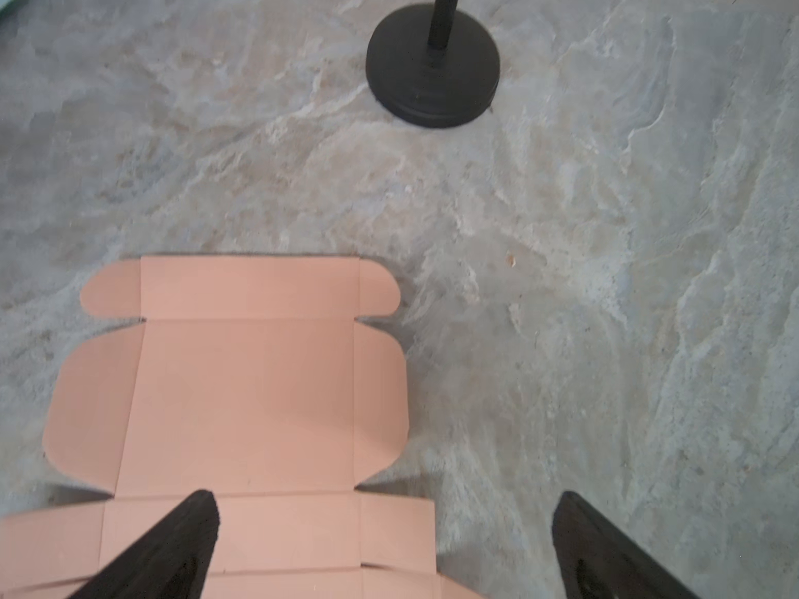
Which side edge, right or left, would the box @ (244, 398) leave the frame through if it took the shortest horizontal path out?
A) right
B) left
B)

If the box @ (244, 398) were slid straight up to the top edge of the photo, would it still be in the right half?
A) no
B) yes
A)

